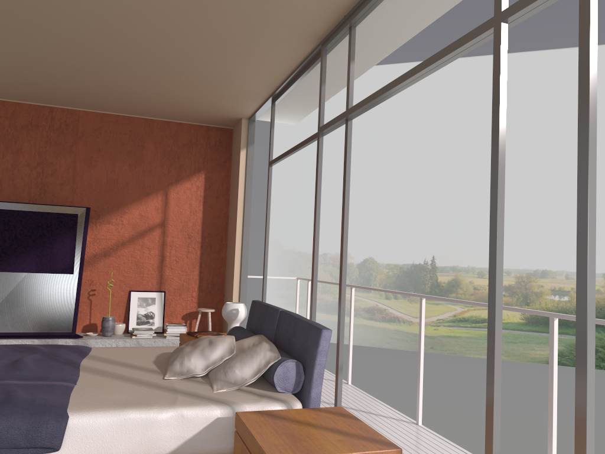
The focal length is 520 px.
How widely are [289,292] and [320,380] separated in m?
21.9

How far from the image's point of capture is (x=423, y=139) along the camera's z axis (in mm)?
22976

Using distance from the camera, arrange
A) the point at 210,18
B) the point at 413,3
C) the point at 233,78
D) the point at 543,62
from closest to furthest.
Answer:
the point at 413,3
the point at 210,18
the point at 233,78
the point at 543,62

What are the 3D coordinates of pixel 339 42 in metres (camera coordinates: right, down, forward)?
(0.30, -1.49, 4.24)

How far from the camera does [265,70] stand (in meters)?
5.13

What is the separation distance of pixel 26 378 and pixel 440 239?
68.5 feet

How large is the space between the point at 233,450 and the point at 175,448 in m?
0.29

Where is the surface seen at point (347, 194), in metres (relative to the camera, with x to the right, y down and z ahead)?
(0.33, -0.24, 3.86)

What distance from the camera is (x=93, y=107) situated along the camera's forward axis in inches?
265

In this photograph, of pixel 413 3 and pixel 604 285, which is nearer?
pixel 413 3

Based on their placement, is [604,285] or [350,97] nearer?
[350,97]

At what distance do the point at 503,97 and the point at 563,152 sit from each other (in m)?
21.2

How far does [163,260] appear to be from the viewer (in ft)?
23.2

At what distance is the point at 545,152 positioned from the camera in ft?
69.6

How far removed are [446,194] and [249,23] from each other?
63.9 ft

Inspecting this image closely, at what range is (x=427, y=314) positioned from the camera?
73.3 feet

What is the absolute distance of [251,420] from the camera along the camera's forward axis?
2.43 m

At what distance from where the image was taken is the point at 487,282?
70.9 ft

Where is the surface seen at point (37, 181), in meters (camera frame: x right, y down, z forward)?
(-3.35, -0.57, 6.62)

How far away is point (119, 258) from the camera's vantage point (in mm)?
6896

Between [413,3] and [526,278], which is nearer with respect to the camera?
[413,3]

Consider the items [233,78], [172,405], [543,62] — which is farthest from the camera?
[543,62]

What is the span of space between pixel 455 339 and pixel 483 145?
8245mm
